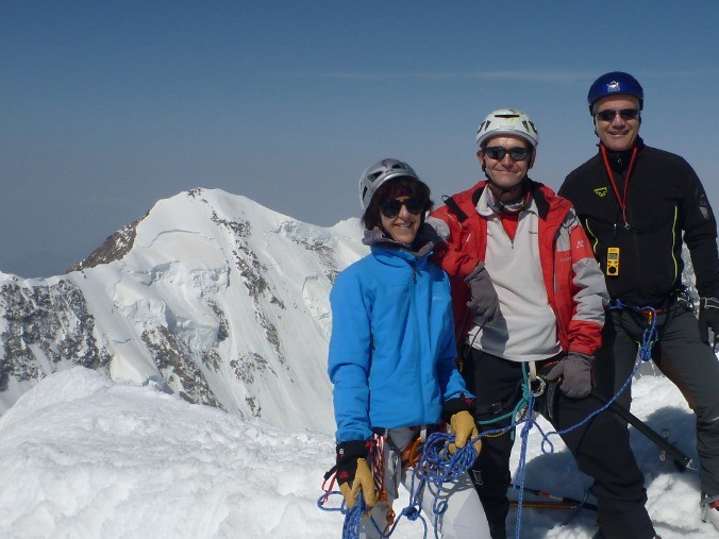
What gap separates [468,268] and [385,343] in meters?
0.89

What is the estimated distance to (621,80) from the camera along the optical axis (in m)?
5.13

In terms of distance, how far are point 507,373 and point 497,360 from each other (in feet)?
0.41

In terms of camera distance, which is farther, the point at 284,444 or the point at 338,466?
the point at 284,444

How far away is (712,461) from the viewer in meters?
5.44

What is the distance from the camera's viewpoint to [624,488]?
4.77 metres

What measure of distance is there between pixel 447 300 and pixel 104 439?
7.80 metres

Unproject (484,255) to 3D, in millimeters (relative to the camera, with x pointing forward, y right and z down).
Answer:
(4746, 926, -101)

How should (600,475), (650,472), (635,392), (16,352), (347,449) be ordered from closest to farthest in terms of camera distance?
(347,449), (600,475), (650,472), (635,392), (16,352)

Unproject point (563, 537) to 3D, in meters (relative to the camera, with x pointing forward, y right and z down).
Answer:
(5.84, 1.88, 2.47)

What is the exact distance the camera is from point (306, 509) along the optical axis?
22.3ft

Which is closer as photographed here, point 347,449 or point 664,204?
point 347,449

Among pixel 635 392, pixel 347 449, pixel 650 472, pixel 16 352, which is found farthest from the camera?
pixel 16 352

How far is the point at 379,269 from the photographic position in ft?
14.1

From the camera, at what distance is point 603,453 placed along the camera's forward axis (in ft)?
15.6

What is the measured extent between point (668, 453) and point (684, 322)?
1941 mm

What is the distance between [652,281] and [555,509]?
2587 millimetres

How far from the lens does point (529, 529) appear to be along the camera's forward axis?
608 centimetres

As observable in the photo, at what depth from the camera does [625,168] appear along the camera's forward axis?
533 centimetres

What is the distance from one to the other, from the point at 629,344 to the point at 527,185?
6.06 ft

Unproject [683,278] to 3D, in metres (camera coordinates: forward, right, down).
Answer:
(5.94, 3.09, 0.08)

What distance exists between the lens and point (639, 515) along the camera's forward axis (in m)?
4.75

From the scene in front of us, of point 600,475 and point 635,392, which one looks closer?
point 600,475
